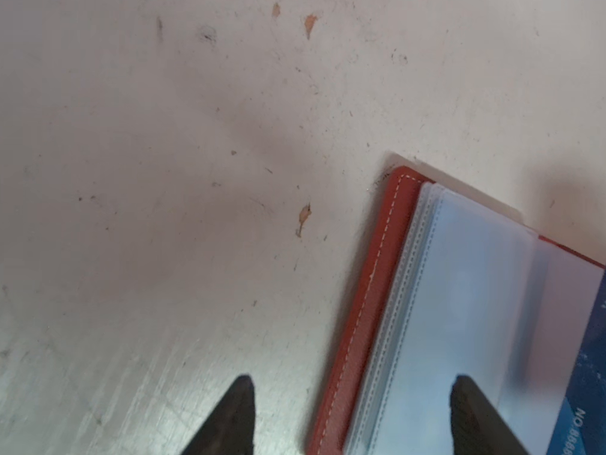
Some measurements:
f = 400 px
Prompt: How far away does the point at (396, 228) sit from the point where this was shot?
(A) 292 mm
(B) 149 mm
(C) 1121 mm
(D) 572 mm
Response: (B)

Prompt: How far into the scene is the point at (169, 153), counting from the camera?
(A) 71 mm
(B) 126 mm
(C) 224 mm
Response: (B)

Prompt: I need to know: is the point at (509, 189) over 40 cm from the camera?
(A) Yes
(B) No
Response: (B)

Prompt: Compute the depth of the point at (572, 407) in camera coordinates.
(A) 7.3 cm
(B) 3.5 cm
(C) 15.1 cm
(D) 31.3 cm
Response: (C)

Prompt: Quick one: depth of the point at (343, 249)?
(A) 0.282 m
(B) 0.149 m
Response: (B)

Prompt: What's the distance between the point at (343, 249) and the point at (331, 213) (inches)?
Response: 0.5 in

